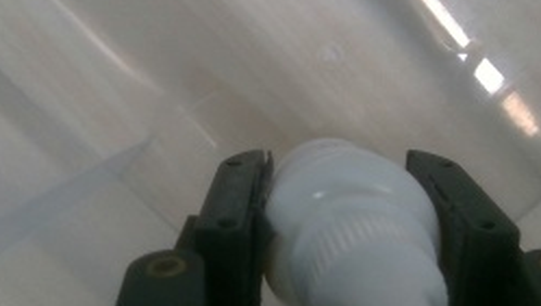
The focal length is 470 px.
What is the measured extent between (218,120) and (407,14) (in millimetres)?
61

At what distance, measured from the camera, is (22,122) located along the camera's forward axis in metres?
0.141

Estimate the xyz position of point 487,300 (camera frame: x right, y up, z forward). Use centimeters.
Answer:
(3.5, -2.4, 7.4)

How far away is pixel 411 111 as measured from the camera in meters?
0.135

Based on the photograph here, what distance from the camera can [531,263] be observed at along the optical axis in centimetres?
6.9

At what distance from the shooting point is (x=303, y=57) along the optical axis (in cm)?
13.3

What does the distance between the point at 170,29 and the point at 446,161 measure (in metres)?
0.082

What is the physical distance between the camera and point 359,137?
5.44 inches

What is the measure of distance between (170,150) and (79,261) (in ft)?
0.158

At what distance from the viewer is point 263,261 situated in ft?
0.279

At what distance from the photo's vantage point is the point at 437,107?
135 mm

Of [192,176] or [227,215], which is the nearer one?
[227,215]

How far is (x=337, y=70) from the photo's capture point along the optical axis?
133mm

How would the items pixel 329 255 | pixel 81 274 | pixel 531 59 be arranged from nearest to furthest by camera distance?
pixel 329 255, pixel 531 59, pixel 81 274

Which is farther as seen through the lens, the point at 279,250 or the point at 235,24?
the point at 235,24

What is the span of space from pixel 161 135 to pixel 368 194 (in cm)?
7.7

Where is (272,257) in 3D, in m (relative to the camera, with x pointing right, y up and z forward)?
(0.000, -0.018, 0.083)
